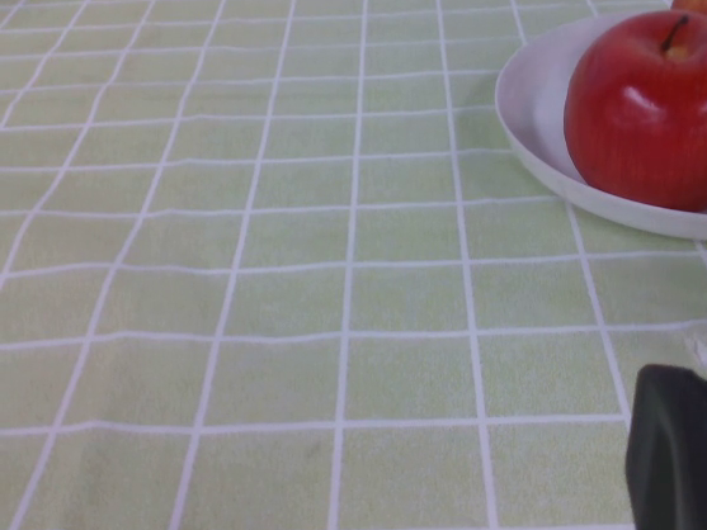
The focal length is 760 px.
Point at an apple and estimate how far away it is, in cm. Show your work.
Position in the image: (673, 100)
Edge pixels: (643, 202), (697, 14)
Size in pixels = sqrt((697 - 643)^2 + (202 - 14)^2) = 196 px
Physical size: about 7.6 cm
Depth = focal length * physical size / size in pixels = 760 * 7.6 / 196 = 29.5 cm
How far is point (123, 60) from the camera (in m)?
0.47
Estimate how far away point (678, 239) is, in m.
0.32
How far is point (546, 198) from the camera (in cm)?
34.6
